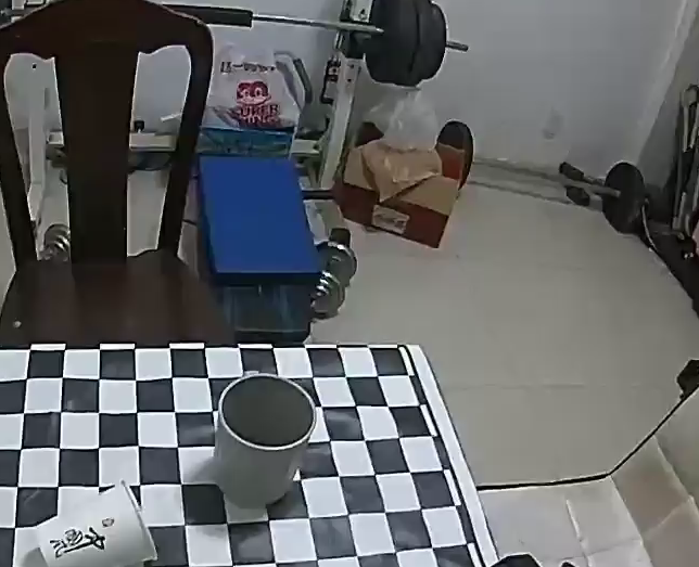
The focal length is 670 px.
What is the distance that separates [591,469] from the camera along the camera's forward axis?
5.870 feet

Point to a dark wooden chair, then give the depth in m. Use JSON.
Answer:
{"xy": [99, 176], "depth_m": 1.224}

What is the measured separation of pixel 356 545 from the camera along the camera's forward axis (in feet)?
1.992

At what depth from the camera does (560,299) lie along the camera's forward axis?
237.4 centimetres

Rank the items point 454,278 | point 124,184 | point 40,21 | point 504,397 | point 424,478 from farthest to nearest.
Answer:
point 454,278
point 504,397
point 124,184
point 40,21
point 424,478

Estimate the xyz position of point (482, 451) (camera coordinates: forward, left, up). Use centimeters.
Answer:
(173.9, -36.7, -43.6)

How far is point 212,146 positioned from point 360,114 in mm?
574

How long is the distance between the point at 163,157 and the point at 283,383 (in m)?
1.885

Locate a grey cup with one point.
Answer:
[262, 438]

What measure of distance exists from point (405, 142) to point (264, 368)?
1616 mm

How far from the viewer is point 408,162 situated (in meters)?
2.226

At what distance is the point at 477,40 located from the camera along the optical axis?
8.224 feet

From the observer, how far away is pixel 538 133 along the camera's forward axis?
2.876 m

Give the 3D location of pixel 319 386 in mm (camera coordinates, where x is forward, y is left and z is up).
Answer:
(748, 33, -115)

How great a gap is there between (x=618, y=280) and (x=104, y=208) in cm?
207.5

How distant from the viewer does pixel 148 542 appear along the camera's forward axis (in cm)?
49.9

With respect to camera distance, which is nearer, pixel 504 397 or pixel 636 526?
pixel 636 526

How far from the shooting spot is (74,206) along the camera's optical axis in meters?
1.239

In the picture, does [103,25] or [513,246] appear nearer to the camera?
[103,25]
